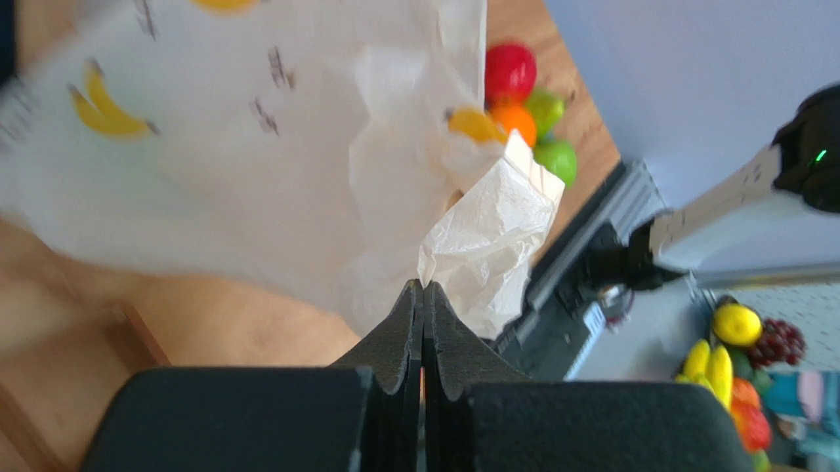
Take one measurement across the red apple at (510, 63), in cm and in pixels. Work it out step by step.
Physical size ≈ 6.9 cm
Opposite edges: (510, 42), (510, 100)
Size in the image = 100 − 42 = 58 px
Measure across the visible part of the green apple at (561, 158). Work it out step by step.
Physical size ≈ 5.7 cm
Opposite edges: (541, 143), (576, 170)
Size in the image = √((576 − 541)² + (170 − 143)²) = 44 px
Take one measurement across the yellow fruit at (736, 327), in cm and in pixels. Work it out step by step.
Physical size ≈ 7.9 cm
Opposite edges: (734, 344), (740, 305)
Size in the image = √((740 − 734)² + (344 − 305)²) = 39 px
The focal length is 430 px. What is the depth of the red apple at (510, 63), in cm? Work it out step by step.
Distance from the camera = focal length × physical size / size in the image = 430 × 6.9 / 58 = 51.2 cm
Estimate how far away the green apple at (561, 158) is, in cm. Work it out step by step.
Distance from the camera = focal length × physical size / size in the image = 430 × 5.7 / 44 = 55.7 cm
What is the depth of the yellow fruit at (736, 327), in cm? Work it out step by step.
Distance from the camera = focal length × physical size / size in the image = 430 × 7.9 / 39 = 87.1 cm
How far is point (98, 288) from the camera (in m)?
0.32
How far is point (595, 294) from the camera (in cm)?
66.3
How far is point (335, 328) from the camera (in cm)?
42.1
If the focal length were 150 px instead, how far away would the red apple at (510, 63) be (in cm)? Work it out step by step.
Distance from the camera = focal length × physical size / size in the image = 150 × 6.9 / 58 = 17.8 cm
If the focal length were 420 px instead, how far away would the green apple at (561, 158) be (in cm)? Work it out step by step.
Distance from the camera = focal length × physical size / size in the image = 420 × 5.7 / 44 = 54.4 cm
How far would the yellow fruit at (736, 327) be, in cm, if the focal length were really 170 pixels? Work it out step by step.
Distance from the camera = focal length × physical size / size in the image = 170 × 7.9 / 39 = 34.4 cm
